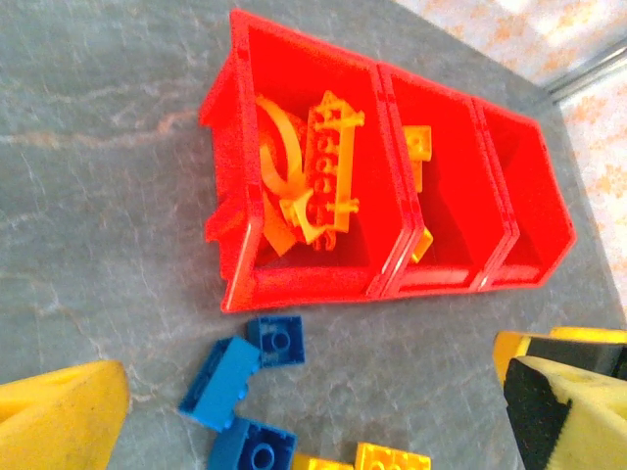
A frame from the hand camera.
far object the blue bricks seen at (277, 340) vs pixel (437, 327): Pixel (437, 327).
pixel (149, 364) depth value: 8.8 inches.
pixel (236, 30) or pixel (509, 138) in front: Pixel (236, 30).
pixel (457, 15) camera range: 22.2 inches.
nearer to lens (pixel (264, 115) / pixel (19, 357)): Pixel (19, 357).
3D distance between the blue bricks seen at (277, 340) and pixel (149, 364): 3.1 inches.
